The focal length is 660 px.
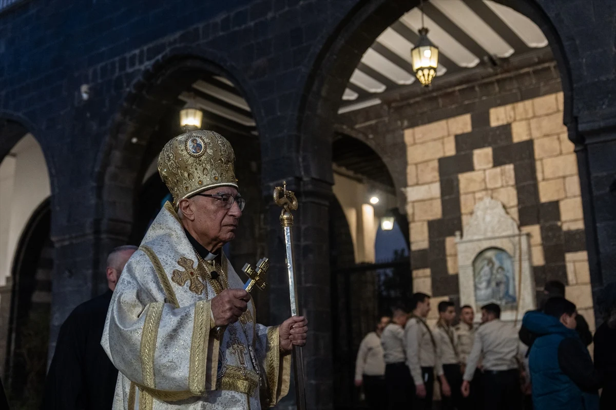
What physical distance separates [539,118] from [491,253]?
79.3 inches

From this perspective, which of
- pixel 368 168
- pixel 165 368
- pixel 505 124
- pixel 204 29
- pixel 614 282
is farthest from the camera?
pixel 368 168

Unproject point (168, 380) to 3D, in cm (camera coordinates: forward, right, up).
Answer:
(200, -43, -54)

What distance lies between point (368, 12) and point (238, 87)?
1.74 metres

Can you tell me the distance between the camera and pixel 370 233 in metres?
13.1

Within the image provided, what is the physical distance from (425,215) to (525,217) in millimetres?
1546

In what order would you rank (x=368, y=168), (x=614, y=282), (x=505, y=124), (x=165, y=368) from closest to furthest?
(x=165, y=368) < (x=614, y=282) < (x=505, y=124) < (x=368, y=168)

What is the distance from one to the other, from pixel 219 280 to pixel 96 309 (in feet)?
4.98

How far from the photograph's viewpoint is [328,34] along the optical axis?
6.64m

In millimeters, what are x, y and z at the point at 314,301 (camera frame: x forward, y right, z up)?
(6324, 67, -931)

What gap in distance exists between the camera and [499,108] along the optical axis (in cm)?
959

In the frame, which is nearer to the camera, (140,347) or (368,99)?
(140,347)

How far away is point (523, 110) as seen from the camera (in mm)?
9352

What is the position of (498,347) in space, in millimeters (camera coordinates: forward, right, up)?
(6125, 1777, -1332)

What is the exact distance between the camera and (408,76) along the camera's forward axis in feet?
33.2

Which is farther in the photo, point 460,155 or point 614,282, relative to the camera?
point 460,155

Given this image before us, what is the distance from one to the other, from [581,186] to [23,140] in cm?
1015

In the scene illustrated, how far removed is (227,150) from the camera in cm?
251

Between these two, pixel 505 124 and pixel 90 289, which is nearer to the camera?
pixel 90 289

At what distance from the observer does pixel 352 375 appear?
10688mm

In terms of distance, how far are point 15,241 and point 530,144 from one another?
9.43 metres

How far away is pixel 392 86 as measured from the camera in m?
10.5

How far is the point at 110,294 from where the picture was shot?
3.78 m
